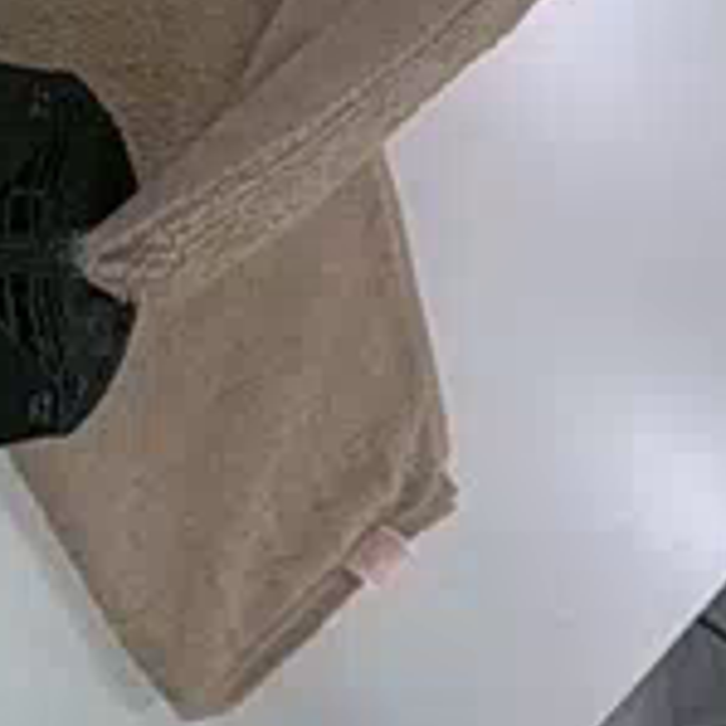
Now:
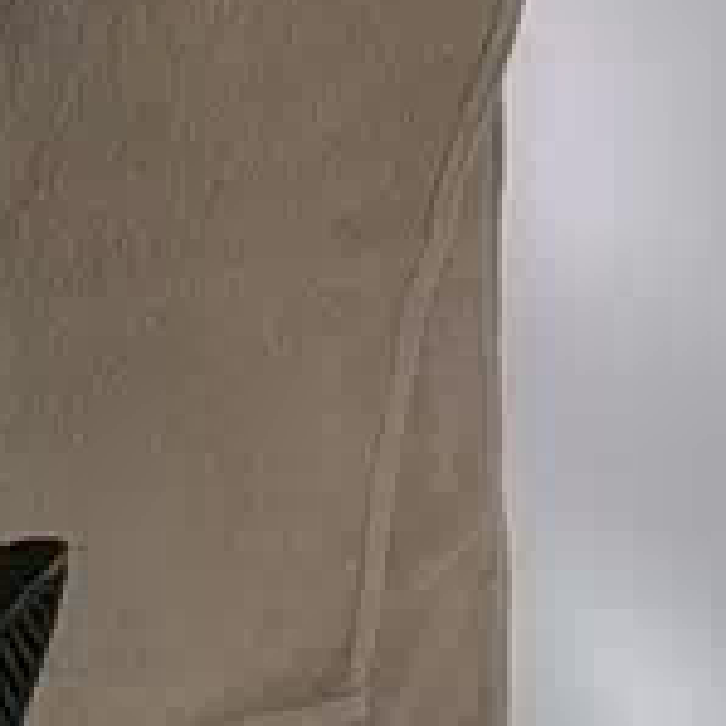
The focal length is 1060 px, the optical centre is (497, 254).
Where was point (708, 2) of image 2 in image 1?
out of view
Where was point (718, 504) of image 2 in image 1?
[641, 155]
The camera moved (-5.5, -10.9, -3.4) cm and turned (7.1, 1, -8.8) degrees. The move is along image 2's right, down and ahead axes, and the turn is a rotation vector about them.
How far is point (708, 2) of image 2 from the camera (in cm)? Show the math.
Same point in image 1: out of view, so can't triangulate
Estimated depth ≈ 41.1 cm
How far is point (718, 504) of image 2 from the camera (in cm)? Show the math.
Same point in image 1: (641, 155)
Lens distortion: small
Corrected for the turn = (641, 155) rotated by (-7.1, -1, 8.8) degrees = (625, 308)
Disparity in y = 308 - 504 = -196 px
Pixels from centre = 308 - 254 = 54 px
Depth = (focal length × move down - pixels from centre × move ahead) / disparity = (1060 × (-10.9) - 54 × (-3.4)) / (-196) = (-11554 - (-183.6)) / (-196) = -11370.4 / (-196) = 58.0 cm
